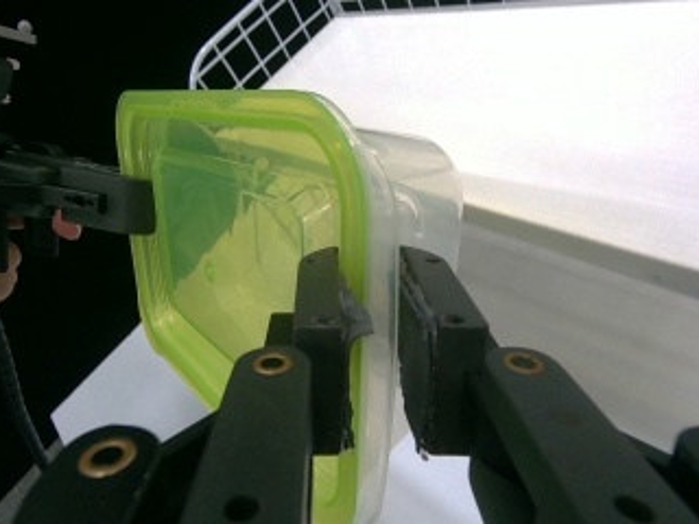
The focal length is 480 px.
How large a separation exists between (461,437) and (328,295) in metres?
0.032

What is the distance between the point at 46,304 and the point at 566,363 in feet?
3.687

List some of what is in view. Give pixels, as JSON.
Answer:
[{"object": "clear tub", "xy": [413, 197]}]

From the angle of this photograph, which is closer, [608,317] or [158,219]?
[158,219]

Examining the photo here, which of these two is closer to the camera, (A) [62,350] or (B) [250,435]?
(B) [250,435]

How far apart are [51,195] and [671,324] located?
36.7 cm

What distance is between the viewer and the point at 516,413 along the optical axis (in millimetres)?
58

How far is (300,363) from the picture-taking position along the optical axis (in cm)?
6.8

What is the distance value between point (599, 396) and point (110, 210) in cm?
30.9

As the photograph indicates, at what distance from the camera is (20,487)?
1232 mm

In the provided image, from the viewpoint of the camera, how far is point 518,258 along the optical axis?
0.402 meters

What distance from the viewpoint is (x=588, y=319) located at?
0.347 meters

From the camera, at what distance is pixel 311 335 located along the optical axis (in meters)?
0.074

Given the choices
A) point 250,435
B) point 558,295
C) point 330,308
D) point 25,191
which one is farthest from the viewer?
point 558,295

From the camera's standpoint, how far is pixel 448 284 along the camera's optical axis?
0.088m

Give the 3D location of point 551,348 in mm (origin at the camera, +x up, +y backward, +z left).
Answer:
(-62, -346, -144)

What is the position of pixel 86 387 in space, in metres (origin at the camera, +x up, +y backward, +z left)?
(-0.150, -0.549, 0.313)

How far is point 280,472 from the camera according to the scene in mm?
50
